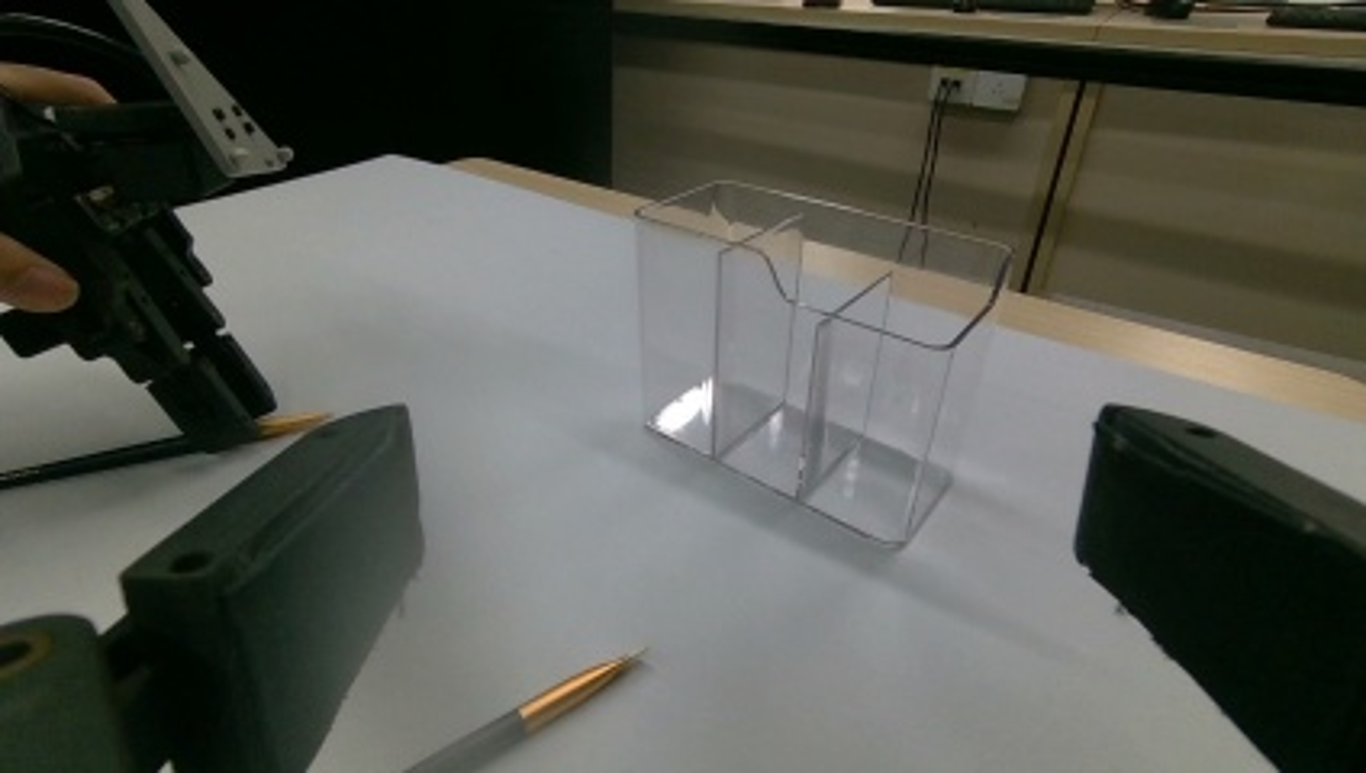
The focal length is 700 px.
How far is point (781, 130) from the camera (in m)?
1.634
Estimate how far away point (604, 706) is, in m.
0.204
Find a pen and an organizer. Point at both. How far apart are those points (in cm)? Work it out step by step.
Pen: pixel (533, 716), depth ≈ 19.6 cm
Organizer: pixel (810, 268), depth ≈ 29.6 cm
Gap across the image ≈ 17.1 cm
Depth gap = 29.6 − 19.6 = 10.0 cm
Distance = √(gap across the image² + depth gap²) = √(17.1² + 10.0²) = 19.8 cm
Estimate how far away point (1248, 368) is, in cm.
40.7
